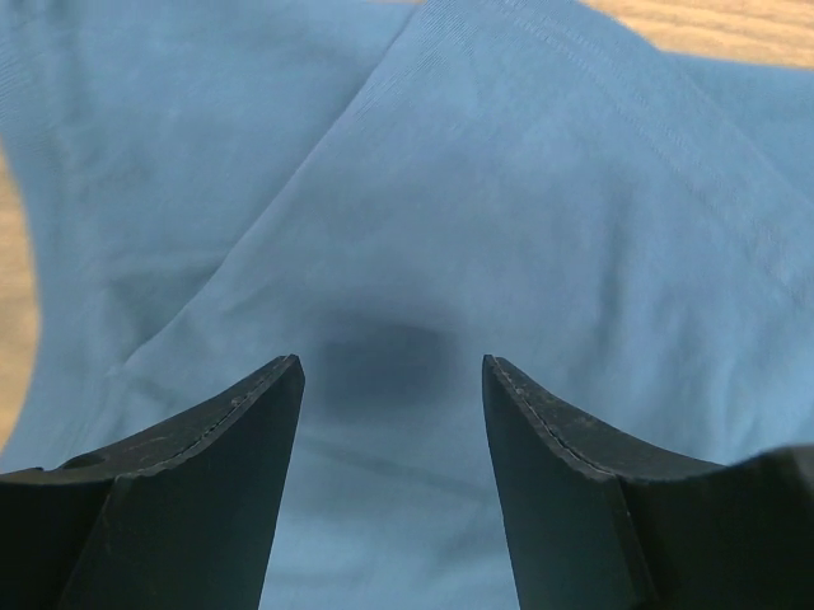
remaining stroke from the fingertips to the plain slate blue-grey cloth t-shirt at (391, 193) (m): 0.055
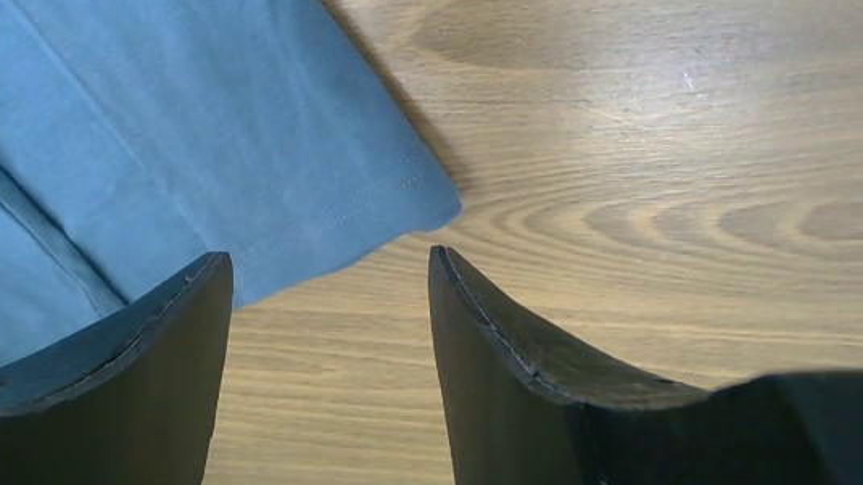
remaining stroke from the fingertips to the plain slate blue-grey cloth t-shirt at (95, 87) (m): 0.099
